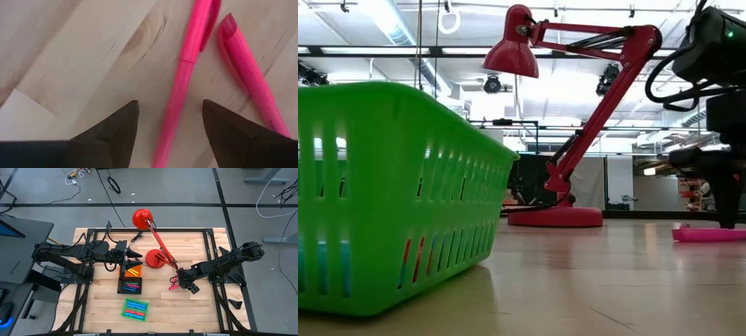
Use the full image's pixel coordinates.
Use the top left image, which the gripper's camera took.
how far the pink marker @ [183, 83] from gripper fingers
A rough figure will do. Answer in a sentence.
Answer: Measured from the fingertips, the pink marker @ [183, 83] is 2 cm away.
